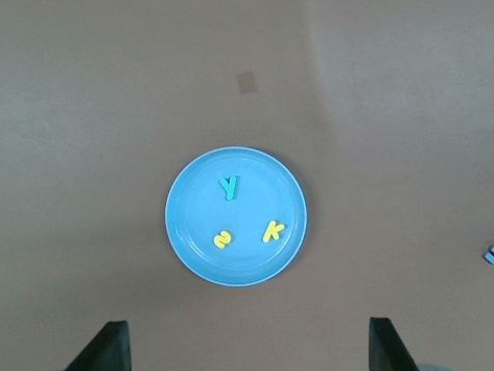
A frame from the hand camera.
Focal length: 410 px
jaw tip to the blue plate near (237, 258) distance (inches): 17
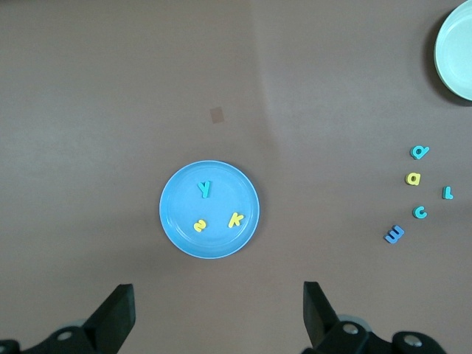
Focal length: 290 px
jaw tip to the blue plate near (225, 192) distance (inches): 17
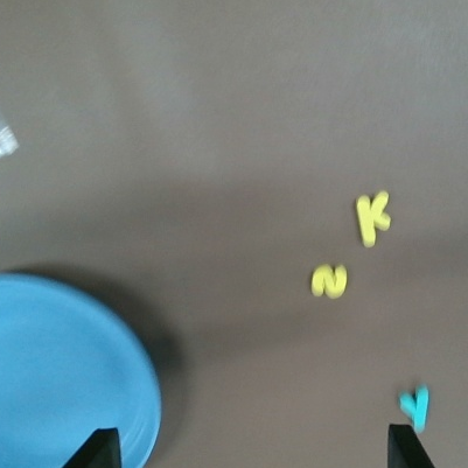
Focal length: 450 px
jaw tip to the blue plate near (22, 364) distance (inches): 10
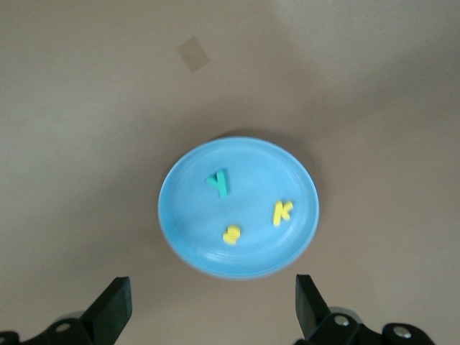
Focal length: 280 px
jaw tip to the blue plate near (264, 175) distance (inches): 8
